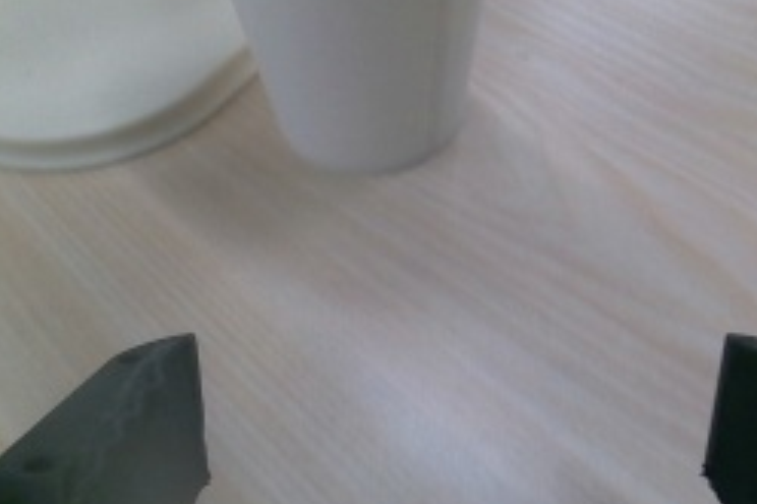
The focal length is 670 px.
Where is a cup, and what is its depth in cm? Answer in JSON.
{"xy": [361, 29], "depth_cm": 14.6}
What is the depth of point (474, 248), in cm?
16.7
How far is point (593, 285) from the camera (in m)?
0.160
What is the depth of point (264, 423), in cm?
14.4
